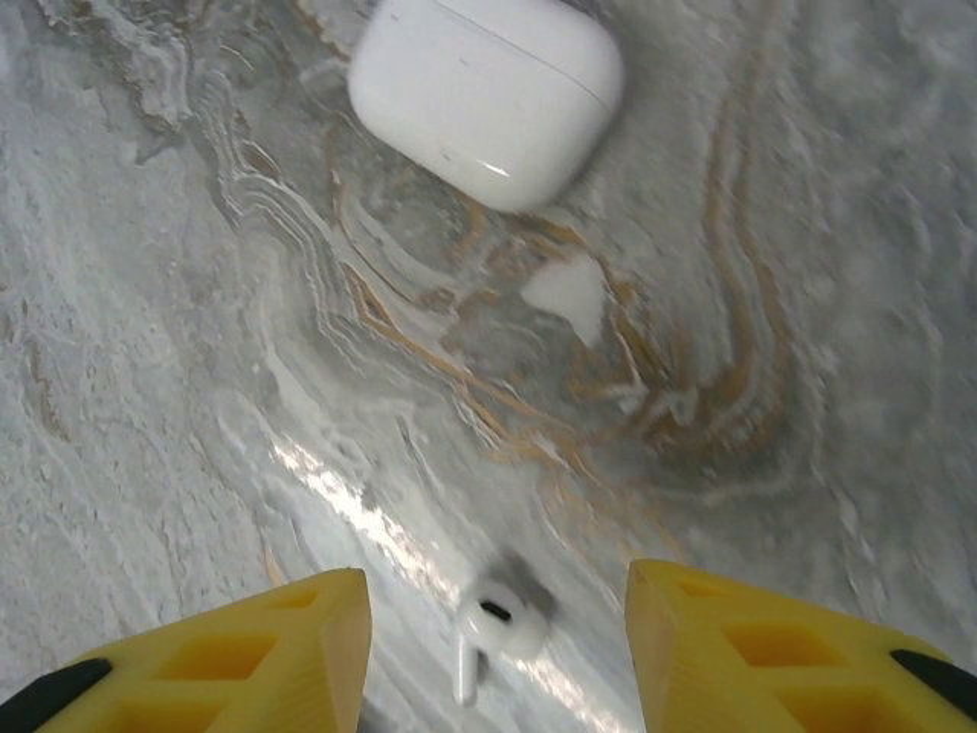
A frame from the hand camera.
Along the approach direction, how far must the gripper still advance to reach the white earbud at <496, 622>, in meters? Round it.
about 0.03 meters

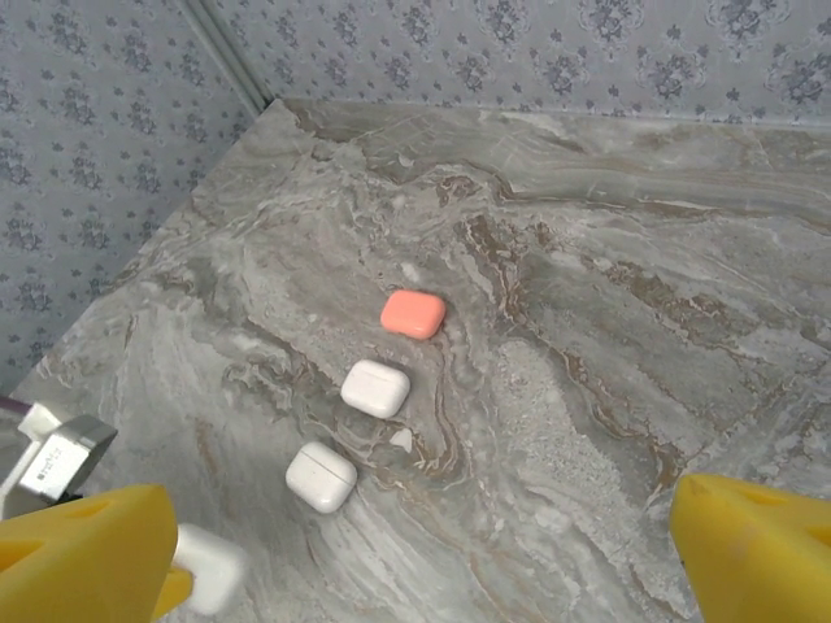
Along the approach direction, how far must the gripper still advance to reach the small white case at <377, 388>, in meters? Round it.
about 0.29 meters

